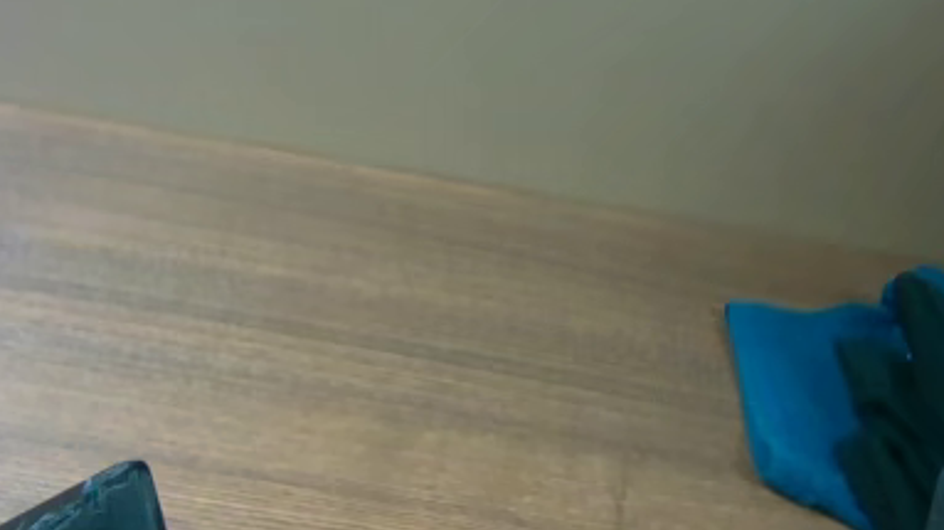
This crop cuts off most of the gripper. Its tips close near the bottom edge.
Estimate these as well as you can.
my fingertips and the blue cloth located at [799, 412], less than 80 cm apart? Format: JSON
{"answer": true}

